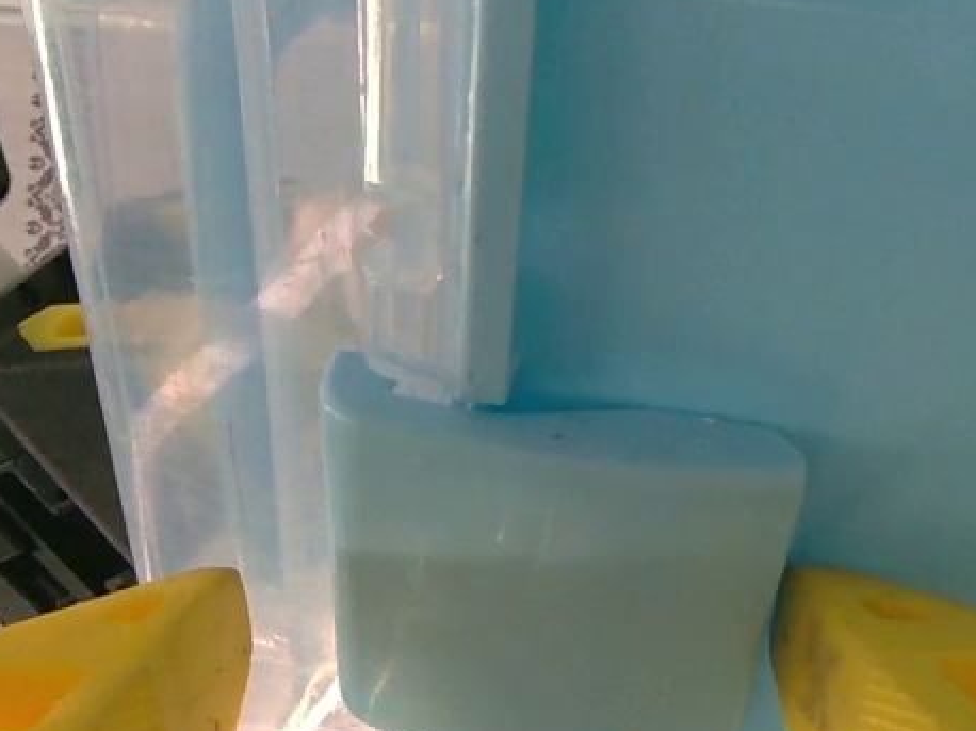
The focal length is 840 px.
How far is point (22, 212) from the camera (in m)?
0.771
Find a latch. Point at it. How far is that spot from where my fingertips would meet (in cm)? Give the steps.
Where the fingertips would meet: pixel (511, 609), depth: about 9.3 cm
Latch: pixel (559, 580), depth: about 8.1 cm
Ahead = object depth - fingertip depth = 8.1 - 9.3 = -1.2 cm
Right of the fingertips: about 0.5 cm
Down from the fingertips: about -0.8 cm
Straight-line distance = sqrt(ahead^2 + right^2 + down^2) = sqrt((-1.2)^2 + 0.5^2 + (-0.8)^2) = 1.5 cm
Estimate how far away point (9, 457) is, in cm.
16.3
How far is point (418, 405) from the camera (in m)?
0.082
